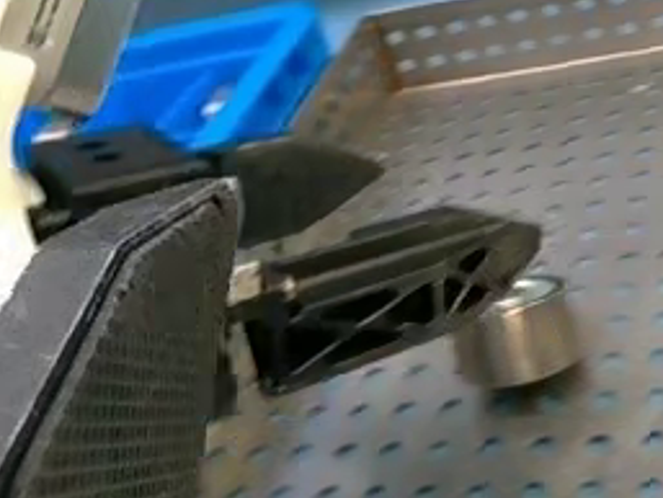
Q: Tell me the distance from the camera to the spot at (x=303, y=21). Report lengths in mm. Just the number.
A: 439
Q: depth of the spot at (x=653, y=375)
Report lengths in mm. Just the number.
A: 279
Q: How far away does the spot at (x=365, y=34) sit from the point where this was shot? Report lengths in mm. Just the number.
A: 464
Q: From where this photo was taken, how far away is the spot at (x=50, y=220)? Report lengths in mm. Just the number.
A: 200
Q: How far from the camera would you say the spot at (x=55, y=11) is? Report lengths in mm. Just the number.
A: 197
